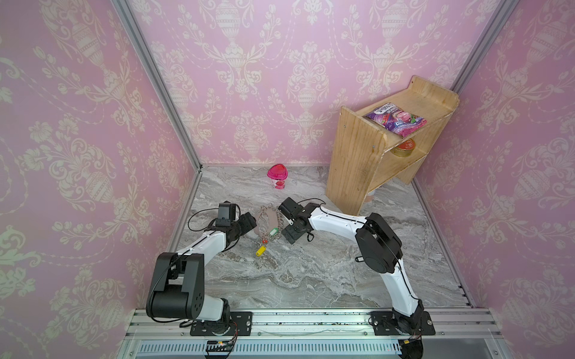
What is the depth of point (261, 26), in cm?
77.5
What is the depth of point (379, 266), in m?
0.55
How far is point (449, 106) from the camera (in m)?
0.82
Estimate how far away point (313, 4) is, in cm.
72.7
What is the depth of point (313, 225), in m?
0.69
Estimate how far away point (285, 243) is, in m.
0.94
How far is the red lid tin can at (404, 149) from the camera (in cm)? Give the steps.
Opposite edges: (394, 155), (415, 143)
Physical span ≈ 10.1 cm
Span in pixels = √((415 − 394)² + (155 − 143)²) = 24 px
Focal length ≈ 220 px
Distance = focal length × physical span ÷ span in pixels = 220 × 10.1 ÷ 24 = 92.6 cm
